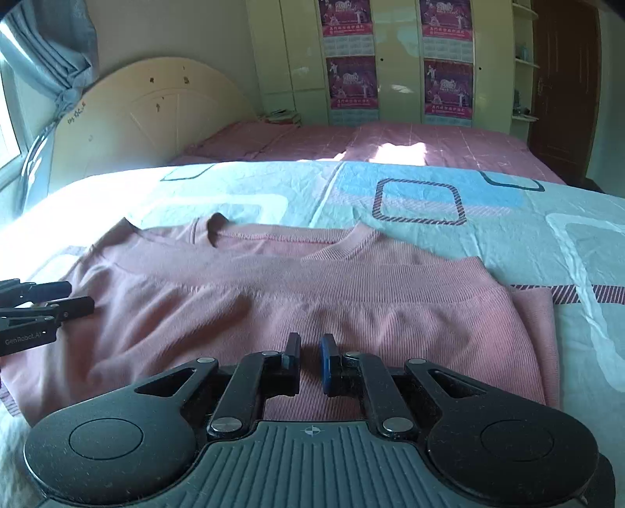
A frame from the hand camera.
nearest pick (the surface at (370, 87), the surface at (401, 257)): surface at (401, 257)
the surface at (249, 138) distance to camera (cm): 164
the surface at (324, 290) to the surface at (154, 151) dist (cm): 150
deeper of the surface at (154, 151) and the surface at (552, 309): surface at (154, 151)
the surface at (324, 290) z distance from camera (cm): 23
